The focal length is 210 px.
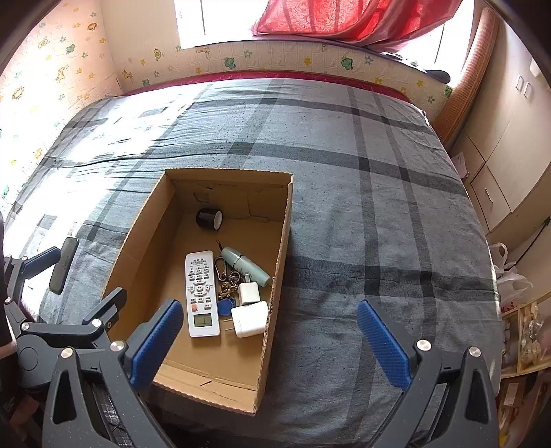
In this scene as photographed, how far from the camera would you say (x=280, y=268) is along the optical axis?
0.782 feet

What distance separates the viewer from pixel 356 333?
0.902 feet

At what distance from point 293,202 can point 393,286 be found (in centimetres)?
24.1

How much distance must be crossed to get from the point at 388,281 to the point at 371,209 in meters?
0.151

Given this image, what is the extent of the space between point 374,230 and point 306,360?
255 millimetres

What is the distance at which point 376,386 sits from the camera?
0.226 m

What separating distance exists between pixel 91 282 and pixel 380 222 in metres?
0.603

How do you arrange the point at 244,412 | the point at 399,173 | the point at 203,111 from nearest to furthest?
the point at 244,412, the point at 399,173, the point at 203,111

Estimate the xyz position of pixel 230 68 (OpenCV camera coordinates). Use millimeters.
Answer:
(-254, -1061, 988)

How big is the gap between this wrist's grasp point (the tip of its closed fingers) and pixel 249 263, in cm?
18.9

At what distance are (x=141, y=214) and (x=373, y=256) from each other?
37.9 centimetres

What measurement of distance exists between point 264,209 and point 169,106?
0.715 meters

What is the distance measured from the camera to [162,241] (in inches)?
12.94

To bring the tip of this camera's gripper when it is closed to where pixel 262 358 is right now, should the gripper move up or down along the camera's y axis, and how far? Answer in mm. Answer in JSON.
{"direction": "down", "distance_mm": 70}

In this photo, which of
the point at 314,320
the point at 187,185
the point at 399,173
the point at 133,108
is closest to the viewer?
the point at 314,320

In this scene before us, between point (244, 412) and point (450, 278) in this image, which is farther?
point (450, 278)

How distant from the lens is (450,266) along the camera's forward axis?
1.021ft

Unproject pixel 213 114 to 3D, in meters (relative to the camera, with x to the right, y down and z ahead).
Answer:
(-0.195, -0.418, 0.608)

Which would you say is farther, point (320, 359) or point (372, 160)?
point (372, 160)

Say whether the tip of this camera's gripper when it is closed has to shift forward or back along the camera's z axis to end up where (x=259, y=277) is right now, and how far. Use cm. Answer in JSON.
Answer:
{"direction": "forward", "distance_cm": 17.7}

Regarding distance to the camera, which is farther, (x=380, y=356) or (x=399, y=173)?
(x=399, y=173)

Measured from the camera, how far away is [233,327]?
0.287 metres

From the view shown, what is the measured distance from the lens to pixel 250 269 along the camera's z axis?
0.310 m

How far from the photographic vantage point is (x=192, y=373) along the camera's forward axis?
0.822 ft

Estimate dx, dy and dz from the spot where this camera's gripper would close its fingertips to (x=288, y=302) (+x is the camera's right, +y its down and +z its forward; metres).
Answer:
(0.023, 0.058, 0.177)

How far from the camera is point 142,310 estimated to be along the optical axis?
28.4cm

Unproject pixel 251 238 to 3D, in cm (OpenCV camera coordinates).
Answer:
(-3.5, -0.1, 36.5)
